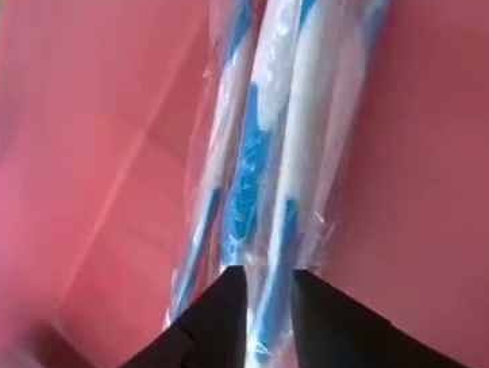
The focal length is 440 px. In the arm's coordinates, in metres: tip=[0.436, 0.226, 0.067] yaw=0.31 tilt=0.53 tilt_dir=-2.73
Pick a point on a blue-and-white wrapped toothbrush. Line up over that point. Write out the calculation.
Blue-and-white wrapped toothbrush: pixel (297, 165)
Spot straight below the gripper: (302, 248)
Error right in the image ~ -0.001 m
Error up in the image ~ 0.026 m
Image right, in the arm's axes = (cos(yaw), sin(yaw)) = (cos(0.31), sin(0.31)) = (0.952, 0.305)
Image up, in the arm's axes = (-sin(yaw), cos(yaw)) = (-0.305, 0.952)
Move = error right * image right + error up * image up = -0.001 * (0.952, 0.305) + 0.026 * (-0.305, 0.952) = (-0.009, 0.024) m
Target = tip + move = (0.436, 0.226) + (-0.009, 0.024) = (0.427, 0.250) m
Length of the move = sqrt((-0.009)**2 + 0.024**2) = 0.026 m
Lined up before moving (within 0.02 m)? 0.026 >= 0.02, so no
